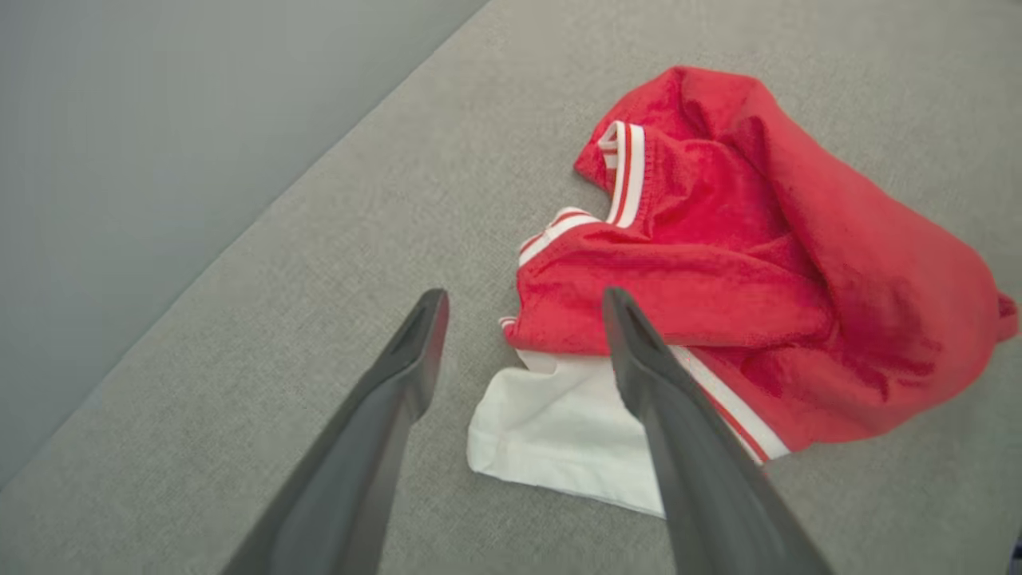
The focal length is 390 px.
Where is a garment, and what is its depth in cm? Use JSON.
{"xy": [828, 302], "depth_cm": 17.2}
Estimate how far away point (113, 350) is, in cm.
41.6
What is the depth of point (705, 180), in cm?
20.9
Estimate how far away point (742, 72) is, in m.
0.279
